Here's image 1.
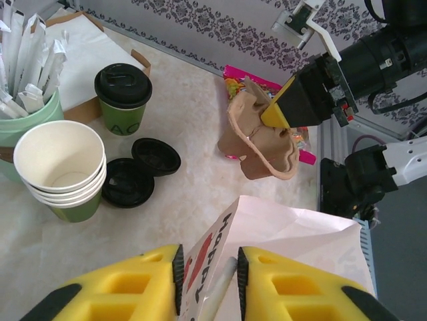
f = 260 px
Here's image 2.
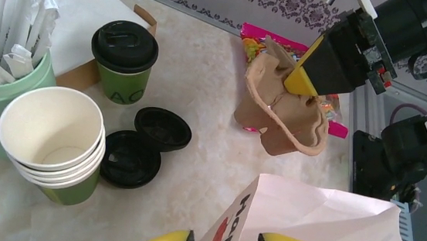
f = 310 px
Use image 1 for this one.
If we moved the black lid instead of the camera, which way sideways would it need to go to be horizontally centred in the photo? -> right
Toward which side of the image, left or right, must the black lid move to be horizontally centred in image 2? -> right
